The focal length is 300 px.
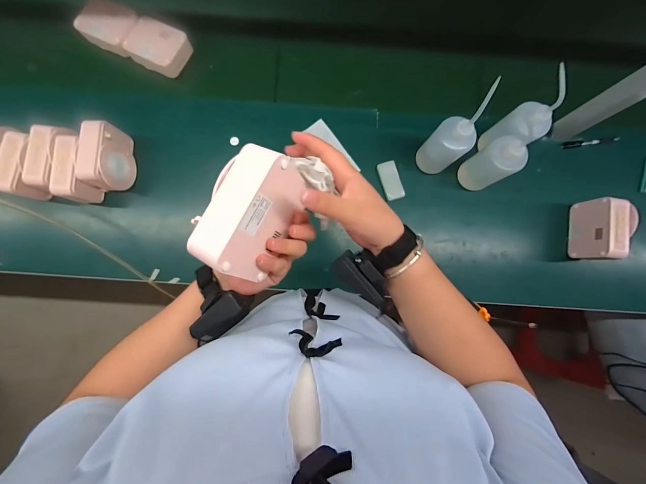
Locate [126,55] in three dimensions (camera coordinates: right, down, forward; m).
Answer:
(-0.461, -0.438, 0.684)

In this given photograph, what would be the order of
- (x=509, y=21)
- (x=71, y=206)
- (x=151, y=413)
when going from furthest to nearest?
(x=509, y=21)
(x=71, y=206)
(x=151, y=413)

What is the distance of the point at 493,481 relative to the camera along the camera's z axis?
0.215 meters

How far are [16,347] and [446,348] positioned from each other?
6.529ft

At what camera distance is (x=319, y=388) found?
0.246 meters

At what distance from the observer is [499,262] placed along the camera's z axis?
26.77 inches

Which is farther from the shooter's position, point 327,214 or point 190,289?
point 190,289

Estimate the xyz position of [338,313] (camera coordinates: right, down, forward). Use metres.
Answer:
(0.021, 0.095, 0.398)

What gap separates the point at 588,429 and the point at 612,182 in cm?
108.4

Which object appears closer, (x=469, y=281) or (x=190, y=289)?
(x=190, y=289)

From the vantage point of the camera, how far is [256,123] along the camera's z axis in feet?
2.280

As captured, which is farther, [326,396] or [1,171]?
[1,171]

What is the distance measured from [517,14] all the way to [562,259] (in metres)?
0.628

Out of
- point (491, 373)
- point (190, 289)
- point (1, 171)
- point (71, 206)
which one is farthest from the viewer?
point (71, 206)

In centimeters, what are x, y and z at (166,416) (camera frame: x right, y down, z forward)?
(-11.8, 13.2, 22.7)

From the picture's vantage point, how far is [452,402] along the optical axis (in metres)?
0.258

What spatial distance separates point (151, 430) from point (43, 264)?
674 millimetres

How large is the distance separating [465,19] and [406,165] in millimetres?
482

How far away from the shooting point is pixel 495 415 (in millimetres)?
276

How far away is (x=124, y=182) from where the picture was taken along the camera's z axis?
64.8cm

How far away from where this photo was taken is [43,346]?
1.493m

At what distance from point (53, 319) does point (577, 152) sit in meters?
2.209

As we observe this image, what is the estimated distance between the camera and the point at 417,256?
1.097 ft
